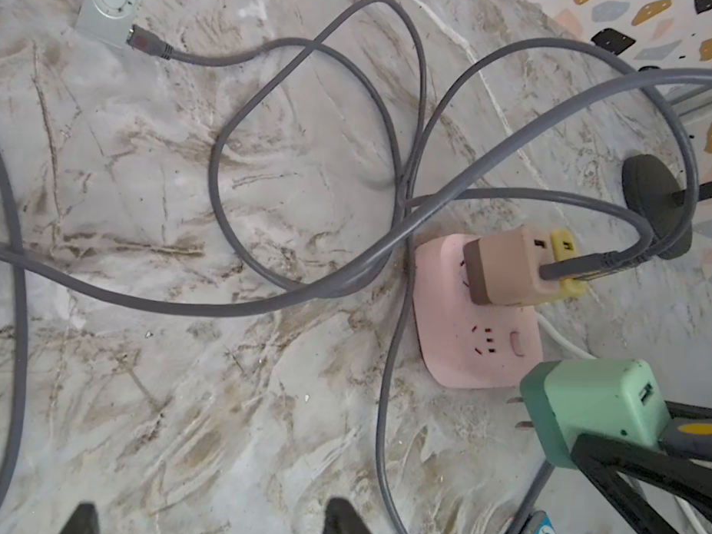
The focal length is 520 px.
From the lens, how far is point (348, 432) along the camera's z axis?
12.67 inches

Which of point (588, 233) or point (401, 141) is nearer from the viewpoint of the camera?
point (401, 141)

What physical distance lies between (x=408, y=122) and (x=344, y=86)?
0.067 m

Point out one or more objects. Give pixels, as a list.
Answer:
- grey cables (19, 254)

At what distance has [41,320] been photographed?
0.210 meters

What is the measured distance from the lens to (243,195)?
1.002ft

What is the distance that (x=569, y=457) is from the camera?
26.5 cm

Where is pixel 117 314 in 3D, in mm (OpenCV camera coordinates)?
(-117, 23, 236)

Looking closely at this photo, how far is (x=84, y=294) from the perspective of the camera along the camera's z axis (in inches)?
8.90

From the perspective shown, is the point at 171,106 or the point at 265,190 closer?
the point at 171,106

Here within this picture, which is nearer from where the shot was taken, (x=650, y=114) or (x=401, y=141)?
(x=401, y=141)

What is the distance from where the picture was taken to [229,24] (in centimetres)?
32.9

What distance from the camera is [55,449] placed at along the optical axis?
0.671 feet

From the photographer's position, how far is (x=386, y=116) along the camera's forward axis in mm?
413

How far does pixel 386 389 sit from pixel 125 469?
165mm

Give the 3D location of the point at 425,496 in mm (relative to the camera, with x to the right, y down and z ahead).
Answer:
(37, 132, 354)

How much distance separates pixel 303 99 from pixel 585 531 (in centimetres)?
36.7

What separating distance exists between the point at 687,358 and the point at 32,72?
672 mm
